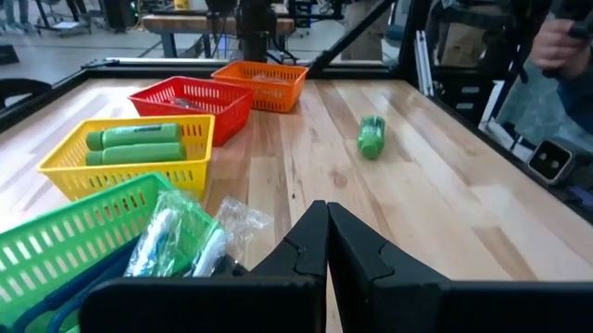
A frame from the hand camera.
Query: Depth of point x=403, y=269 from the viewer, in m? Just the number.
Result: 0.060
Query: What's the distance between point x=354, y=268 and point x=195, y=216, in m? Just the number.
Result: 0.193
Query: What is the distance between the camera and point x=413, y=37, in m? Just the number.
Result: 0.793
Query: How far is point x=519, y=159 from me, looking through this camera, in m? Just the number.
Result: 0.467
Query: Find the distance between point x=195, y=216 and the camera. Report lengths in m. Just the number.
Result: 0.237
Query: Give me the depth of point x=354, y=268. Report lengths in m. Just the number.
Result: 0.068
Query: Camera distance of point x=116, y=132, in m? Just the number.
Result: 0.401
